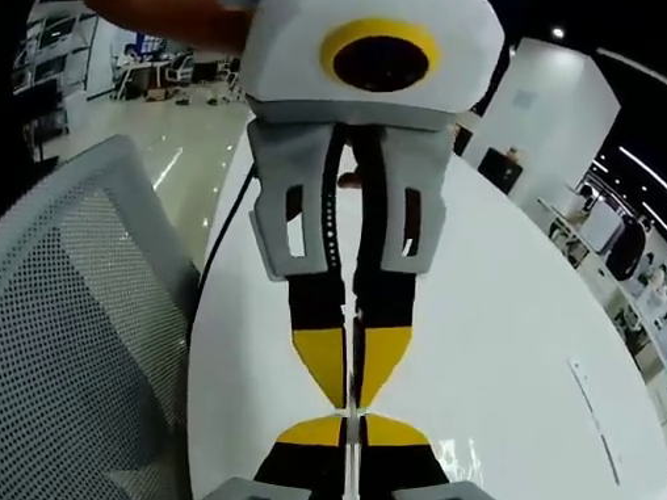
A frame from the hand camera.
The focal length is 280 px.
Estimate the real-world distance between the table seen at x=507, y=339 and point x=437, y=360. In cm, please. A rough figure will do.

16

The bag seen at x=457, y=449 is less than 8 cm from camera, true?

no

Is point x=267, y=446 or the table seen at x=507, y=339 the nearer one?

point x=267, y=446

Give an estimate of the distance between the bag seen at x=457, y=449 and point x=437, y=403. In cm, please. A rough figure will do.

5

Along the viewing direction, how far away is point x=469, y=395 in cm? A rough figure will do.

25

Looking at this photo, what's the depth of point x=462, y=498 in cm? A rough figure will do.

4

